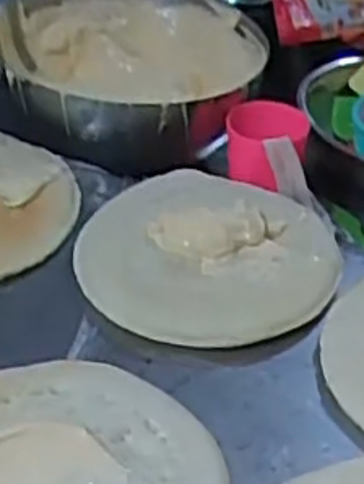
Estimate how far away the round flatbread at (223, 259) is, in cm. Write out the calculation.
Endpoints: (81, 229), (332, 299)
Real span ≈ 20.4 cm
Span in the image = √((332 − 81)² + (299 − 229)²) = 261 px
Focal length ≈ 920 px
Depth = focal length × real span ÷ span in the image = 920 × 20.4 ÷ 261 = 71.9 cm
